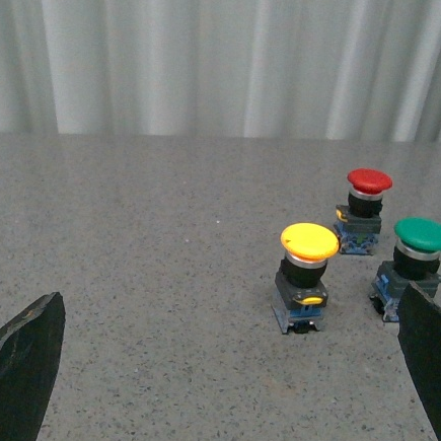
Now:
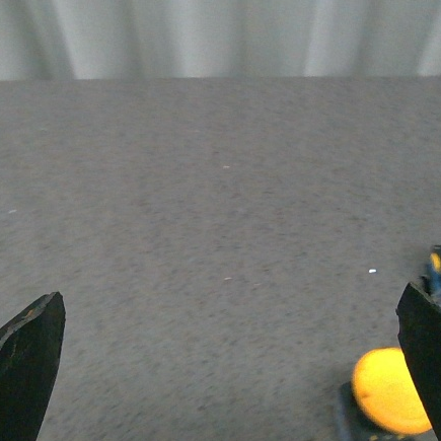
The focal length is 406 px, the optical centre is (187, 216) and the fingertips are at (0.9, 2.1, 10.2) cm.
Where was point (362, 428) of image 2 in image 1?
[289, 285]
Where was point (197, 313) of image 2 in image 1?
[165, 260]
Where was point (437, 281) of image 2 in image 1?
[342, 228]
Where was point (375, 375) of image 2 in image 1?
[295, 231]
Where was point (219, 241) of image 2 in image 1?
[180, 221]
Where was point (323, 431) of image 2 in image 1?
[266, 320]
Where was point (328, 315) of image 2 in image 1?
[267, 259]
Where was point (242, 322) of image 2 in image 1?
[201, 264]
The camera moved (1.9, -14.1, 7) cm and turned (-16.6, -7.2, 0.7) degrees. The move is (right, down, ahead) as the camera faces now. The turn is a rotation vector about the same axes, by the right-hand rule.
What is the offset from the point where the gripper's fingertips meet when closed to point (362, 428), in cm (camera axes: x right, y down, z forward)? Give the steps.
Same point in image 1: (289, 285)
Lens distortion: small
Without the rotation = (289, 285) rotated by (16.6, 7.2, -0.7) degrees = (345, 165)
Shift in y = 165 − 428 = -263 px
Pixels from centre = 165 − 216 = -51 px
Depth = (focal length × move down − pixels from centre × move ahead) / shift = (406 × (-14.1) − (-51) × 7) / (-263) = (-5724.6 − (-357)) / (-263) = -5367.6 / (-263) = 20.4 cm
Right of the camera ≈ 8.9 cm
Down from the camera ≈ 10.8 cm
From the fingertips = (right, down, depth) − fingertips = (8.9, 10.8, 20.4) − (0.9, 2.1, 10.2) = (8.0, 8.7, 10.2) cm
Between the fingers? no
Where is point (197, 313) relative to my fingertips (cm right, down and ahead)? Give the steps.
Same point in image 1: (165, 260)
Lens distortion: small
Without the rotation = (165, 260) rotated by (16.6, 7.2, -0.7) degrees = (216, 141)
Shift in y = 141 − 313 = -172 px
Pixels from centre = 141 − 216 = -75 px
Depth = (focal length × move down − pixels from centre × move ahead) / shift = (406 × (-14.1) − (-75) × 7) / (-172) = (-5724.6 − (-525)) / (-172) = -5199.6 / (-172) = 30.2 cm
Right of the camera = (x − centre x) × depth / focal length = (197 − 187) × 30.2 / 406 = 0.7 cm
Down from the camera = (y − centre y) × depth / focal length = (313 − 216) × 30.2 / 406 = 7.2 cm
From the fingertips = (right, down, depth) − fingertips = (0.7, 7.2, 30.2) − (0.9, 2.1, 10.2) = (-0.2, 5.1, 20.0) cm
Between the fingers? no
